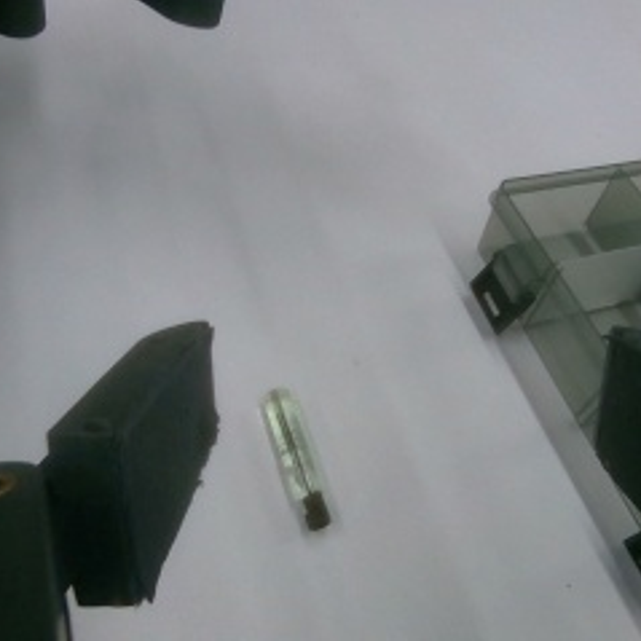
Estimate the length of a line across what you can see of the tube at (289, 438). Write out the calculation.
Real size ≈ 5.4 cm
Endpoints: (274, 389), (317, 530)
Apparent size = √((317 - 274)² + (530 - 389)²) = 147 px
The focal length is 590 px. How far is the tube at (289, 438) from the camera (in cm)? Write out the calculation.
Distance = focal length × real size / apparent size = 590 × 5.4 / 147 = 21.7 cm
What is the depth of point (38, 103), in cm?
30.0
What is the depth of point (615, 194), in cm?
26.5
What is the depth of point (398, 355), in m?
0.239
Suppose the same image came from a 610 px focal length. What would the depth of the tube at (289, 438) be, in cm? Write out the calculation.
Distance = focal length × real size / apparent size = 610 × 5.4 / 147 = 22.4 cm
